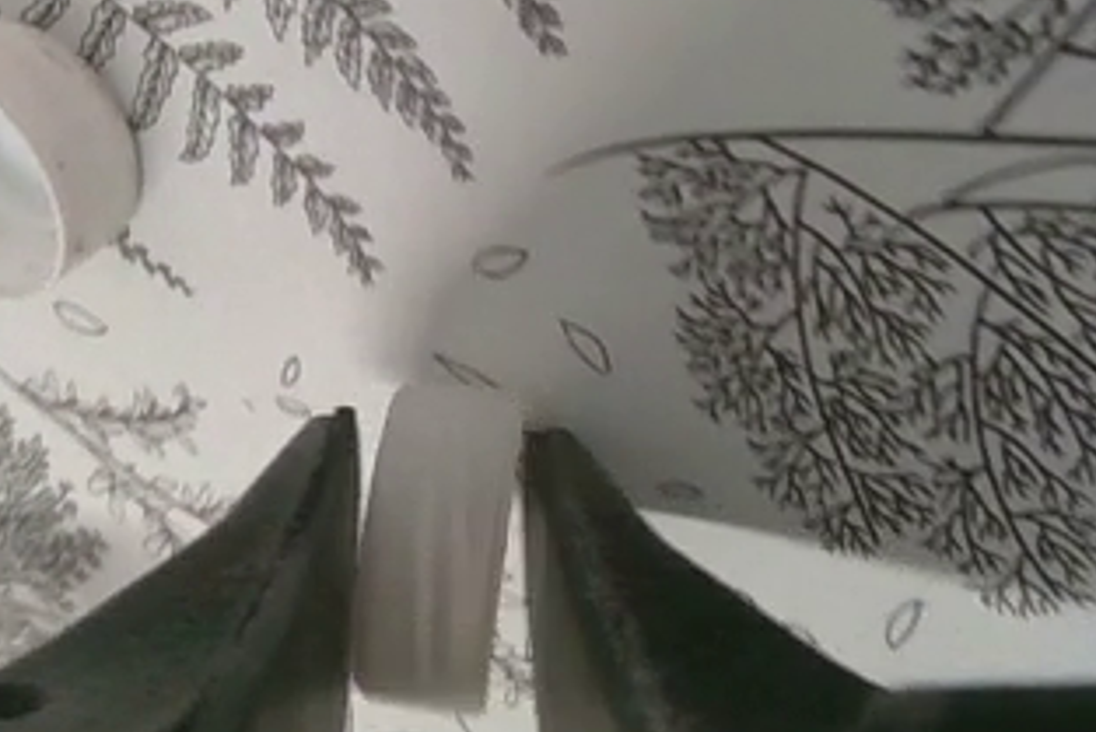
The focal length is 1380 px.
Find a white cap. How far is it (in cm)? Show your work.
Pixel: (439, 544)
Opposite edges: (410, 701), (457, 383)
Size in the image = sqrt((457 - 410)^2 + (701 - 383)^2) = 321 px
Real size ≈ 3.2 cm
Depth = focal length * real size / size in the image = 1380 * 3.2 / 321 = 13.8 cm
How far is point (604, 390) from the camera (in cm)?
14.1
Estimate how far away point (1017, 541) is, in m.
0.126
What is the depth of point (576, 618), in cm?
10.0
